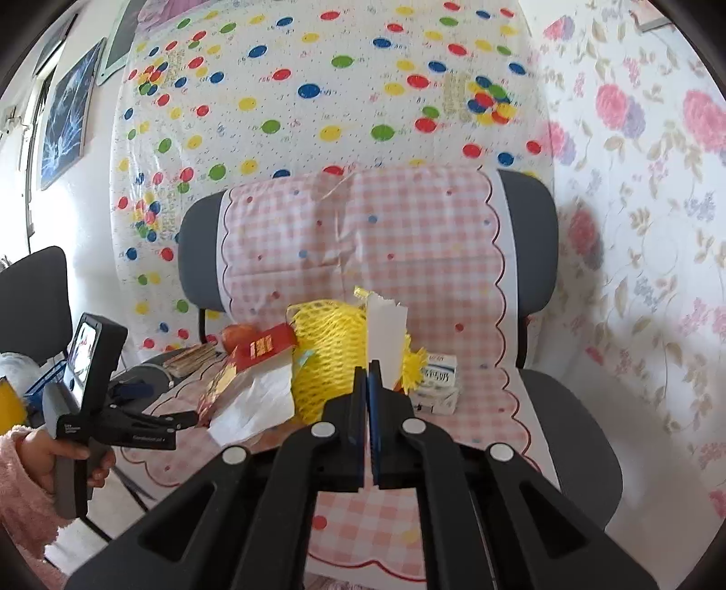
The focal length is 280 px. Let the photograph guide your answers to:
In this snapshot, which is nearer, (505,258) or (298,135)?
(505,258)

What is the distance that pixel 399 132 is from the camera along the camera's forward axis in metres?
0.56

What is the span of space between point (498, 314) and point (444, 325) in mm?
97

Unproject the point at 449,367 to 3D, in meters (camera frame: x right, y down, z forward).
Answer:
(0.133, 0.093, 0.405)

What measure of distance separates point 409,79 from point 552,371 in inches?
34.32

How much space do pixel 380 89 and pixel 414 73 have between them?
10.1 centimetres

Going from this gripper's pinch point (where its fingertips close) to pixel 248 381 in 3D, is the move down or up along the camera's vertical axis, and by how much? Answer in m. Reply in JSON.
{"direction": "down", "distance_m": 0.056}

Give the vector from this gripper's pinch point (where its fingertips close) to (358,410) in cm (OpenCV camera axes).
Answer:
(-0.2, -0.1, -3.9)

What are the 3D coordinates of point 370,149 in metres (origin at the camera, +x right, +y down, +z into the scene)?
(0.019, -0.366, 0.579)

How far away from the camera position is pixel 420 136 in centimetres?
56.4

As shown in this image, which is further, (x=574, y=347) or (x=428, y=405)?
(x=574, y=347)

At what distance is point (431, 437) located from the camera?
2.83 inches

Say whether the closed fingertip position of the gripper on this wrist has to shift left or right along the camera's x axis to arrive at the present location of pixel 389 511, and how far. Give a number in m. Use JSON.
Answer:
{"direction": "right", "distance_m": 0.024}

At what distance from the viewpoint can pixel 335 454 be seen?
0.235 feet

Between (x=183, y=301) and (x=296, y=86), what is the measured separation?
2.242ft

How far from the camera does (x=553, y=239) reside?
1.302 ft

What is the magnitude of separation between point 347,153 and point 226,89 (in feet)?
1.30

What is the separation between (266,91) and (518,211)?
642 mm

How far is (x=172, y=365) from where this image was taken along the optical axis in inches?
17.78

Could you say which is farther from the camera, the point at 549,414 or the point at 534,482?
the point at 549,414

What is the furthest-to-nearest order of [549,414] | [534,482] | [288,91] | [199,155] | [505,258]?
[199,155], [288,91], [505,258], [549,414], [534,482]

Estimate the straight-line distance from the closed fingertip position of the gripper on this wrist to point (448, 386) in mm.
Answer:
283

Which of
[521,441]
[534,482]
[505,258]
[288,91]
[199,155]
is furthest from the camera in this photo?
[199,155]

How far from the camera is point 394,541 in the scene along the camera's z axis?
18.0 cm

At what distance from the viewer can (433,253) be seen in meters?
0.45

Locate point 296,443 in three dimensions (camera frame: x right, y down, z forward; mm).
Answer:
(-18, 38, 70)

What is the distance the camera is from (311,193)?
1.523 ft
